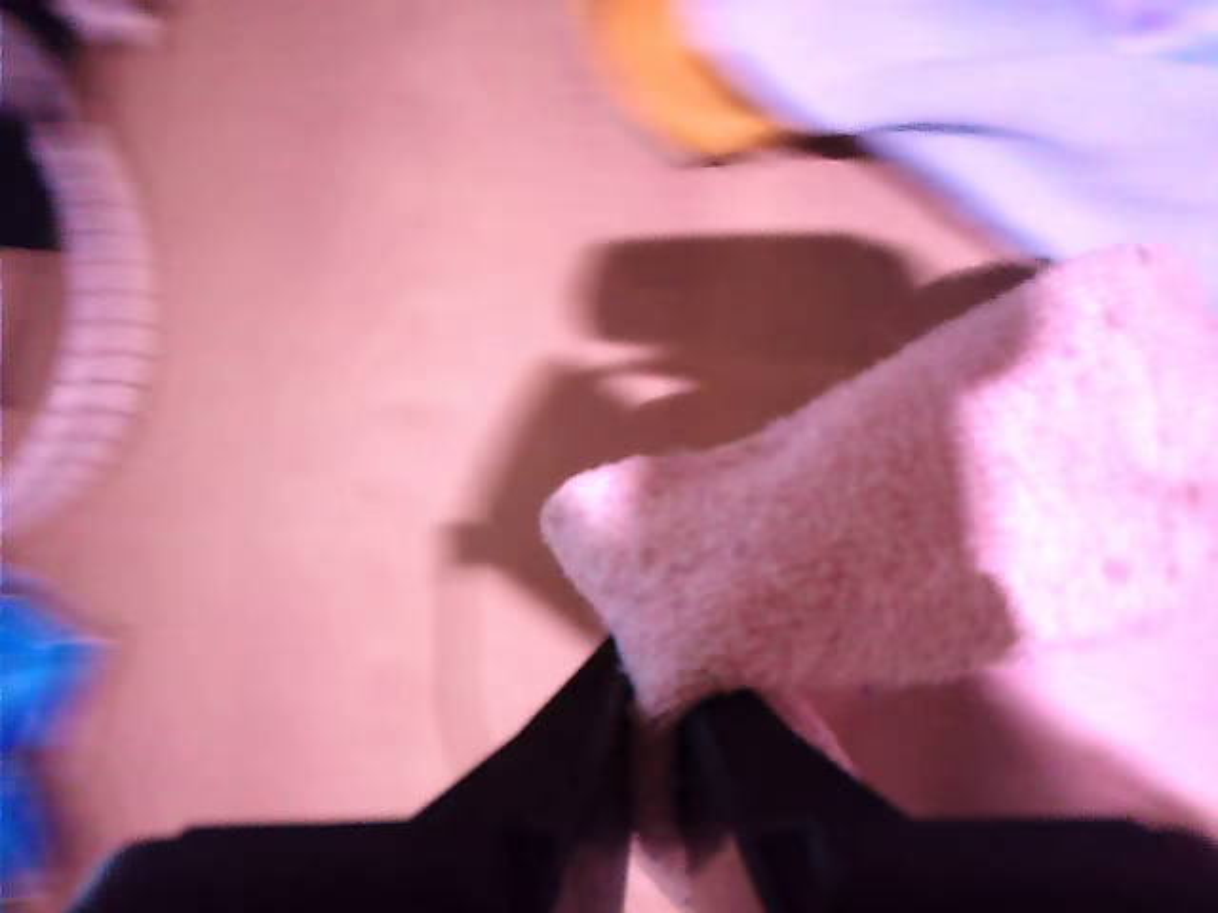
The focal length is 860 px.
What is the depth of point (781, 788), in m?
0.084
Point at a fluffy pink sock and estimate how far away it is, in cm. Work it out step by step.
Pixel: (1000, 493)
Edge pixels: (858, 377), (984, 665)
Apparent span = √((984 − 858)² + (665 − 377)²) = 314 px
Real span ≈ 5.1 cm
Depth = focal length × real span ÷ apparent span = 860 × 5.1 ÷ 314 = 14.0 cm
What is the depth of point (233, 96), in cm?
31.6
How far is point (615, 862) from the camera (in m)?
0.106
